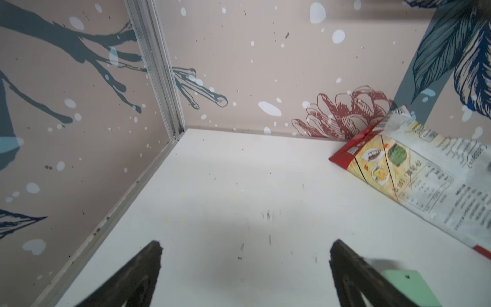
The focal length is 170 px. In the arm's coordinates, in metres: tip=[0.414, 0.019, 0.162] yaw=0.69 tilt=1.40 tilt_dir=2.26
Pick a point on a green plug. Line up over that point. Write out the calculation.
Green plug: pixel (409, 287)
Spot straight below the gripper: below the picture
Gap right in the picture ~ 0.176 m
Gap up in the picture ~ 0.018 m
Picture right, in the arm's axes = (cos(yaw), sin(yaw)) = (cos(0.69), sin(0.69)) = (0.771, 0.637)
Picture up, in the arm's axes = (-sin(yaw), cos(yaw)) = (-0.637, 0.771)
Move = gap right * picture right + gap up * picture up = 0.176 * (0.771, 0.637) + 0.018 * (-0.637, 0.771) = (0.124, 0.126) m
New position = tip + move = (0.414, 0.019) + (0.124, 0.126) = (0.538, 0.145) m
Length of the move = sqrt(0.124**2 + 0.126**2) = 0.177 m
Lined up before the move (within 0.02 m)? 0.177 >= 0.02, so no
